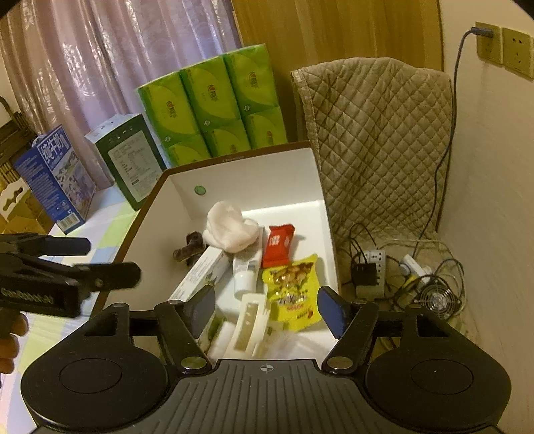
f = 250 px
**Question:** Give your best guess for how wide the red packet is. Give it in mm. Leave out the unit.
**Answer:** 33

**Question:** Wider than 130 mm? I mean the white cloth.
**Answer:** no

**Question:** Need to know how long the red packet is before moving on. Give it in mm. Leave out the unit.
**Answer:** 60

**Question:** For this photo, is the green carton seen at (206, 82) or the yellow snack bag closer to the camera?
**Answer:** yellow snack bag

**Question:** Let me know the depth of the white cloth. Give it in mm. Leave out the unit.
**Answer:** 347

